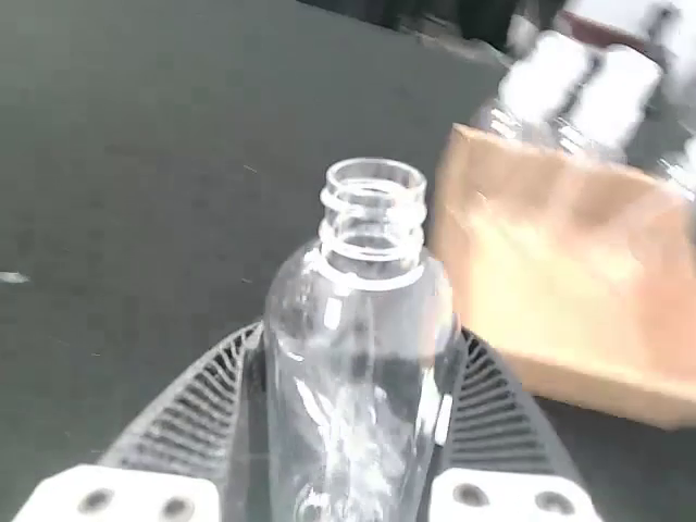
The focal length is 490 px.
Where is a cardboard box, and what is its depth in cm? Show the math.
Location: (566, 295)
Endpoints: (542, 394), (600, 164)
Size in pixels = √((600 - 542)² + (394 - 164)²) = 237 px
Physical size ≈ 15.9 cm
Depth = focal length × physical size / size in pixels = 490 × 15.9 / 237 = 32.9 cm
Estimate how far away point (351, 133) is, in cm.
39.4
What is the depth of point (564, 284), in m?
0.335
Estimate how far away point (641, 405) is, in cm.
28.0
